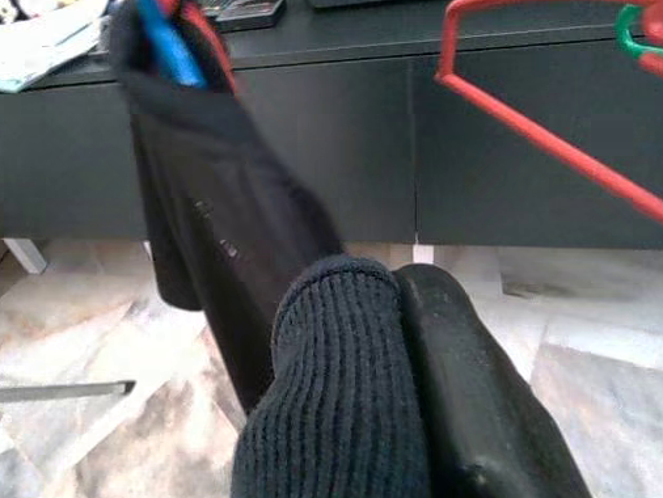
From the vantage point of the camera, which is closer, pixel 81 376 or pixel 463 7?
pixel 463 7

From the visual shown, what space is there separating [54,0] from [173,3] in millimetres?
1022

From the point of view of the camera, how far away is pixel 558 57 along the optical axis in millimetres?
627

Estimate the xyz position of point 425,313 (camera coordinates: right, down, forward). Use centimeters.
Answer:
(1.3, 0.9, 7.7)

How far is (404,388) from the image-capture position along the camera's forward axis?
0.219 feet

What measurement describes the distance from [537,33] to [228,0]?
509 millimetres

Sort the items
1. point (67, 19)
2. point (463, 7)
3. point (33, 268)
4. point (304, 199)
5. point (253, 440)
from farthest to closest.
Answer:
point (33, 268) → point (67, 19) → point (463, 7) → point (304, 199) → point (253, 440)

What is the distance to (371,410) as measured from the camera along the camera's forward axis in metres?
0.064

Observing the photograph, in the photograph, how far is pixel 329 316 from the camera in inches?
2.84

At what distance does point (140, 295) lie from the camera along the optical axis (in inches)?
46.80

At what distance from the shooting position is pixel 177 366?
1024 millimetres

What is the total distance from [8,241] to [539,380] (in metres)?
1.191

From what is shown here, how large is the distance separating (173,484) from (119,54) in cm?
81.7

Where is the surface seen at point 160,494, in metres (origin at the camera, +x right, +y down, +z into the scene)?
(-0.276, 0.396, 0.836)

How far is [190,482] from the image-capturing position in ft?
2.772

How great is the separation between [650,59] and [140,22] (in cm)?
20.9

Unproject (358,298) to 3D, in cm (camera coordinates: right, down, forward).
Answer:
(0.4, 0.7, 7.6)

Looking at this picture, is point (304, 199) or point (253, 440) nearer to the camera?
point (253, 440)

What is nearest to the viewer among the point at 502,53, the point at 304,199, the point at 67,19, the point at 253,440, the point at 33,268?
the point at 253,440

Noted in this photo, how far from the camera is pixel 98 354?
1075mm

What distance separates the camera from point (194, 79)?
193 mm

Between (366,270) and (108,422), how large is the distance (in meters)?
1.010

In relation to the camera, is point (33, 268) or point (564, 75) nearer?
point (564, 75)
